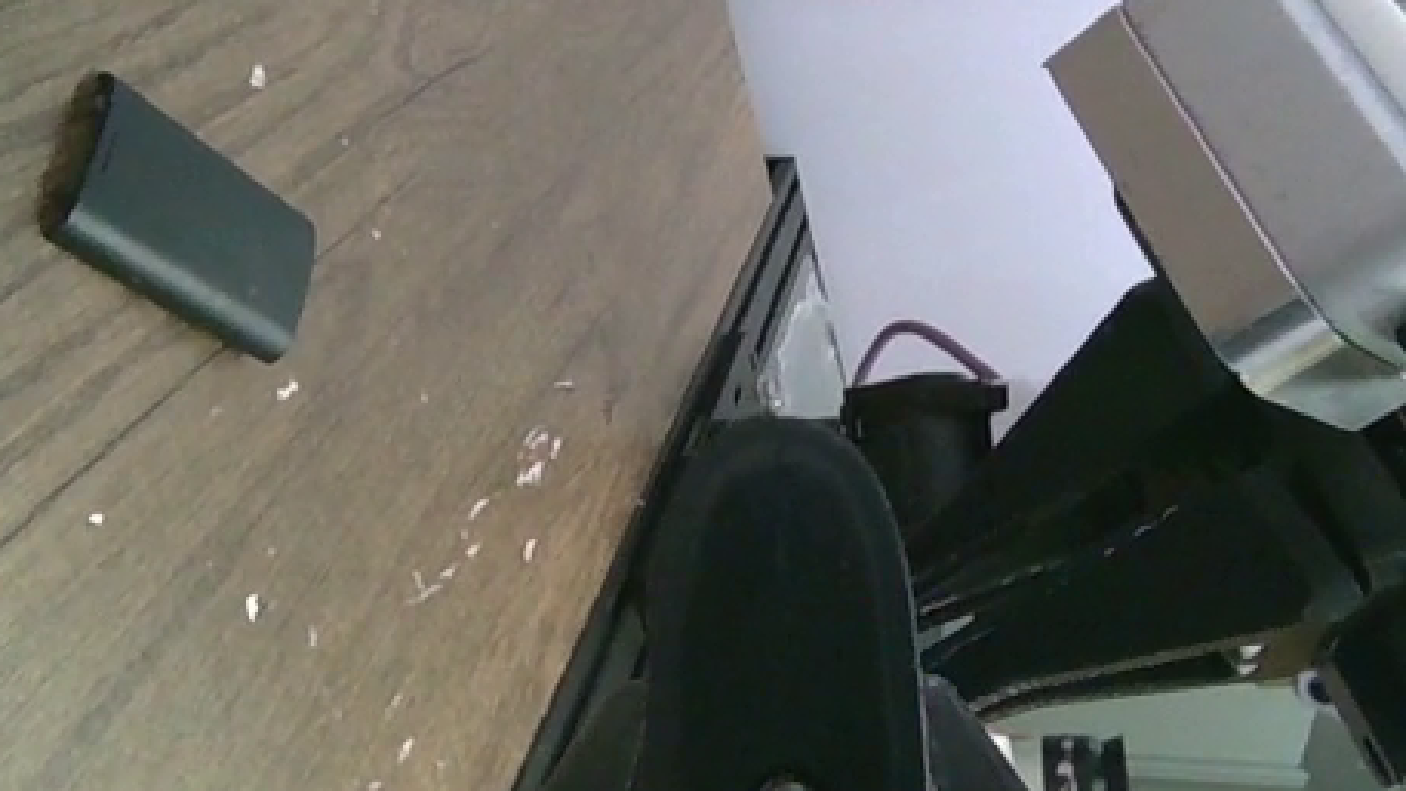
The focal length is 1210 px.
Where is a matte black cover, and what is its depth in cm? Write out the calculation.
Position in the image: (139, 201)
Opposite edges: (59, 146), (307, 289)
Apparent size = √((307 - 59)² + (289 - 146)²) = 286 px
Real size ≈ 6.2 cm
Depth = focal length × real size / apparent size = 1210 × 6.2 / 286 = 26.2 cm
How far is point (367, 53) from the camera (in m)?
0.34
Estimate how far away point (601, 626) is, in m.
0.45
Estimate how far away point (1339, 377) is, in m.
0.11
